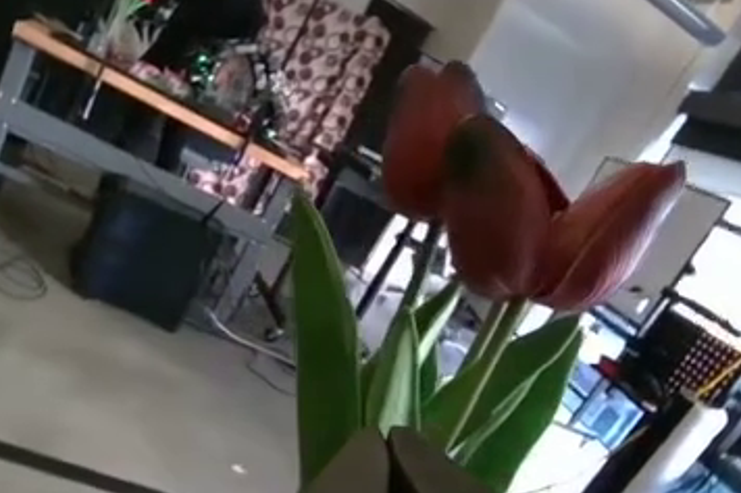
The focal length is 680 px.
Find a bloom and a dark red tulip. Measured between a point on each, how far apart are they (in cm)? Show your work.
Bloom: at (542, 248), depth ≈ 15.9 cm
Dark red tulip: at (442, 98), depth ≈ 17.3 cm
Offset in the image plane ≈ 4.6 cm
Depth offset = 17.3 - 15.9 = 1.4 cm
Total distance = √(offset in the image plane² + depth offset²) = √(4.6² + 1.4²) = 4.8 cm
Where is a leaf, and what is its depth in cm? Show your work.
Pixel: (321, 308)
Edge pixels: (294, 339), (356, 336)
Apparent size = √((356 - 294)² + (339 - 336)²) = 62 px
Real size ≈ 1.8 cm
Depth = focal length · real size / apparent size = 680 · 1.8 / 62 = 19.7 cm
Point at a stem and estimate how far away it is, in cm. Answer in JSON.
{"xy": [510, 315], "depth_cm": 17.0}
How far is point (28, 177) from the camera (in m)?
2.844
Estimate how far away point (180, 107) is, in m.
2.532
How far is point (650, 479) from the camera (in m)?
2.112
